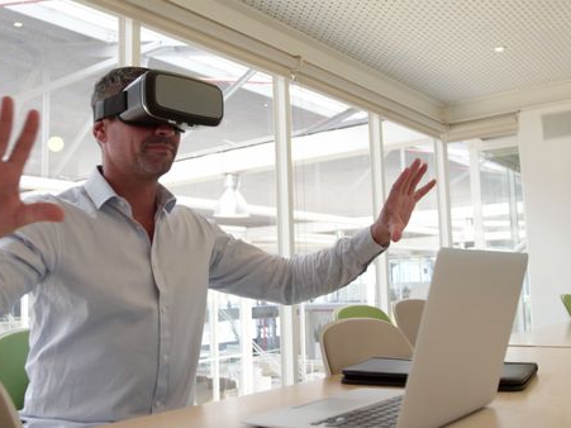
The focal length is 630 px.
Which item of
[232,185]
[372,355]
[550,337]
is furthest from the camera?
[232,185]

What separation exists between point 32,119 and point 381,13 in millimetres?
3301

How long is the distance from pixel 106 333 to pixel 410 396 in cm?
83

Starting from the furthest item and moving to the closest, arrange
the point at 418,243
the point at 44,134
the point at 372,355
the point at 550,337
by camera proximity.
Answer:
the point at 418,243 → the point at 44,134 → the point at 550,337 → the point at 372,355

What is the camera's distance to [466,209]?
6021 mm

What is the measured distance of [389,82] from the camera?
5103mm

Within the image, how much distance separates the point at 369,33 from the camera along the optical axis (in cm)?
414

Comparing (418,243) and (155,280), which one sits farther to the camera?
(418,243)

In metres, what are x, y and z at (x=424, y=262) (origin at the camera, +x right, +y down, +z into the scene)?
(1.19, 0.42, 5.51)

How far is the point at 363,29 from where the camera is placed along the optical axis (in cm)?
407

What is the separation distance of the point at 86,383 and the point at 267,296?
608 millimetres

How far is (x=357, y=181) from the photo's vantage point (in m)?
4.91

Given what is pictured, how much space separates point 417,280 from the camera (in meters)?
5.34

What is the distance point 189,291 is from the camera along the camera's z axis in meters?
1.56

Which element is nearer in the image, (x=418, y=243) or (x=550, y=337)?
(x=550, y=337)

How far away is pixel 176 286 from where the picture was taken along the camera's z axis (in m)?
1.52

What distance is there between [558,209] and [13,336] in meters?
4.77

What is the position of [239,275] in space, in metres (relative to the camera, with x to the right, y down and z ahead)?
(-0.13, 0.18, 1.81)

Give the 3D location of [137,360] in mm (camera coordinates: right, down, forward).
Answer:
(-334, 330, 1413)

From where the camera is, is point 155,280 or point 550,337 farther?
point 550,337

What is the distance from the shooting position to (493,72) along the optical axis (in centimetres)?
507

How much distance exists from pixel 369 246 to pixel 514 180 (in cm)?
466

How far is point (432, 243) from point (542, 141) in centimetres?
126
